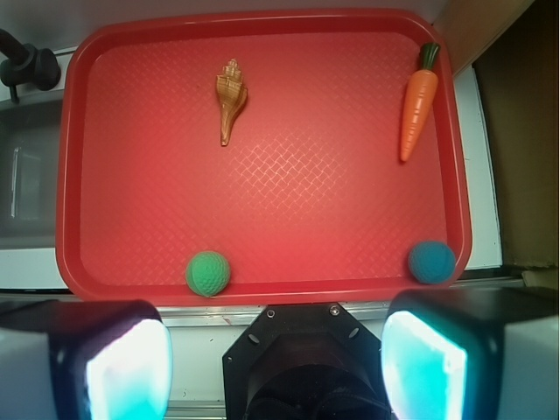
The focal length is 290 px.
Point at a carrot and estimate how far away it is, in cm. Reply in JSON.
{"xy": [417, 104], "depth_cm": 29.6}
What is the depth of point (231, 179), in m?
0.31
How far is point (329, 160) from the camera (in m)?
0.31
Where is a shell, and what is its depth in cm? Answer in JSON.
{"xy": [232, 98], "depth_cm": 29.8}
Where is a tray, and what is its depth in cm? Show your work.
Location: (263, 17)
Endpoints: (58, 165), (462, 151)
Apparent size = sqrt((462 - 58)^2 + (165 - 151)^2) = 404 px
Real size ≈ 43.4 cm
Depth = focal length * real size / apparent size = 290 * 43.4 / 404 = 31.2 cm
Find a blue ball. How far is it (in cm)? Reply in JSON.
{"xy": [433, 261], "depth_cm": 27.2}
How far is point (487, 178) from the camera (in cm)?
30.7
